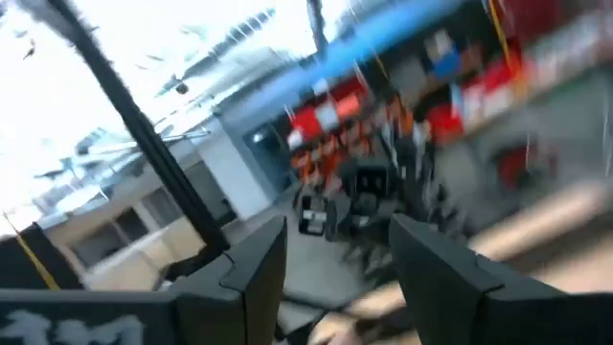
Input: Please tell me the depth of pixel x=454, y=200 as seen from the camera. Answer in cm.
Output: Roughly 223.2 centimeters
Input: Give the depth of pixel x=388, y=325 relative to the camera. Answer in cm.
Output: Roughly 63.2 centimeters
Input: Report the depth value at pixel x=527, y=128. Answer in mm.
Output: Roughly 2895 millimeters
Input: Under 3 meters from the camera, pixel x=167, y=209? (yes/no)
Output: No
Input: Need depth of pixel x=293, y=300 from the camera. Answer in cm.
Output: Roughly 63.5 centimeters
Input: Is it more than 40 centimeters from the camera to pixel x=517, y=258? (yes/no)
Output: Yes
